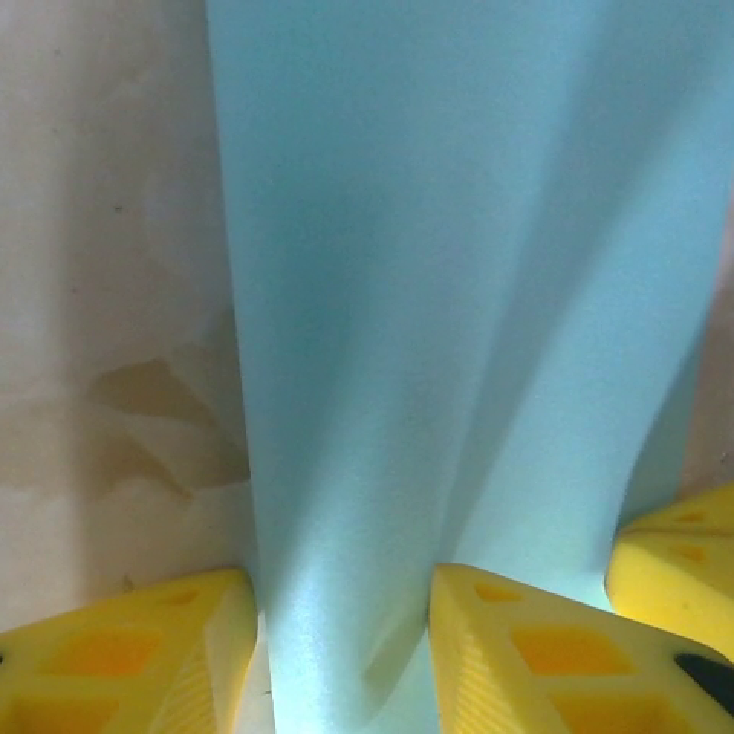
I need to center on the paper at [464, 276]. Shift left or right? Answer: right
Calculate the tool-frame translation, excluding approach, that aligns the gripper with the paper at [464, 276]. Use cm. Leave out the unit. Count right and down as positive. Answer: 1.9, -4.6
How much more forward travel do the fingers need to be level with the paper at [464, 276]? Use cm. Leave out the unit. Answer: 1.6
